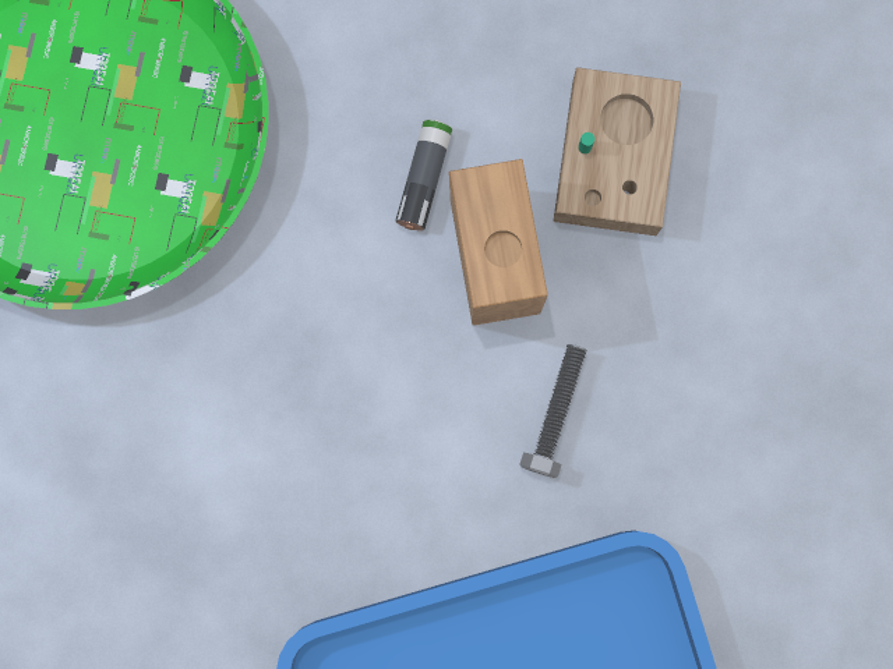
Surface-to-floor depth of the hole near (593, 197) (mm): 5
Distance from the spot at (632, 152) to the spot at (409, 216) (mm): 106
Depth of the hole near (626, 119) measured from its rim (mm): 7
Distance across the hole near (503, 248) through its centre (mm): 16
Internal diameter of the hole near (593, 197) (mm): 8
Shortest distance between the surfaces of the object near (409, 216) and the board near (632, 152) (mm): 53
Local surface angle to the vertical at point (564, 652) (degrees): 90
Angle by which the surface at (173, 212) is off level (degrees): 0
